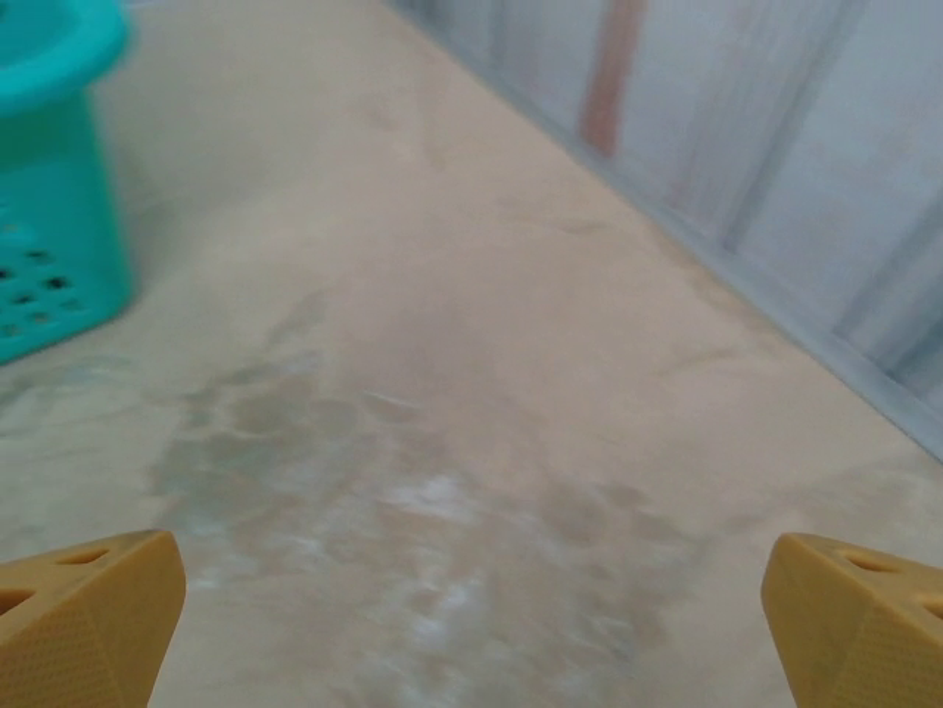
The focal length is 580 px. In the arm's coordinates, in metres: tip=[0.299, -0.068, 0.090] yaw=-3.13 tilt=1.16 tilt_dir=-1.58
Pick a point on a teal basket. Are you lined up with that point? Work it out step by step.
Teal basket: pixel (64, 258)
Where the gripper would land if it went straight down: (465, 665)
Offset right in the image ≈ -0.129 m
Offset up in the image ≈ 0.104 m
Image right, in the arm's axes = (cos(yaw), sin(yaw)) = (cos(-3.13), sin(-3.13)) = (-1.000, -0.012)
Image up, in the arm's axes = (-sin(yaw), cos(yaw)) = (0.012, -1.000)
Move = offset right · image right + offset up · image up = -0.129 · (-1.000, -0.012) + 0.104 · (0.012, -1.000) = (0.130, -0.102) m
New position = tip + move = (0.299, -0.068) + (0.130, -0.102) = (0.429, -0.170) m
Length of the move = √(0.130² + (-0.102)²) = 0.165 m
Lined up (within 0.02 m)? 0.165 ≥ 0.02, so no
